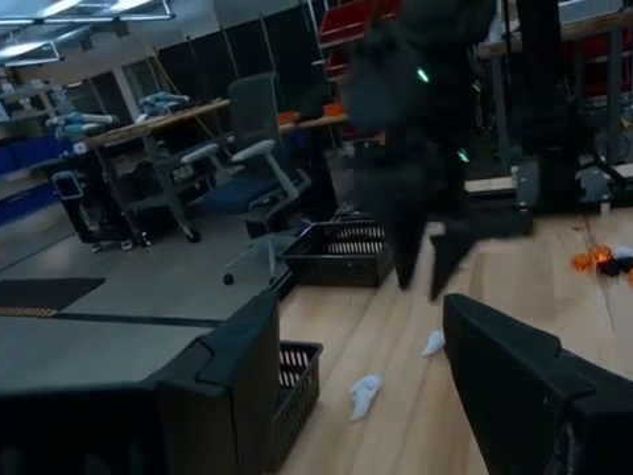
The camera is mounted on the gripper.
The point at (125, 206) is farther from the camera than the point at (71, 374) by one hundred forty-eight centimetres.
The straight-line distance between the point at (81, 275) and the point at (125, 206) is sixty-six centimetres.
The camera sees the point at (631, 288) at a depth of forty-two centimetres.
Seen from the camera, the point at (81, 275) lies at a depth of three hundred sixty-one centimetres.
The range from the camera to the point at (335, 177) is three hundred fifty-three centimetres.
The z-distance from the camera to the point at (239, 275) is two hundred eighty centimetres.
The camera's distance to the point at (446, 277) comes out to thirty-eight centimetres.
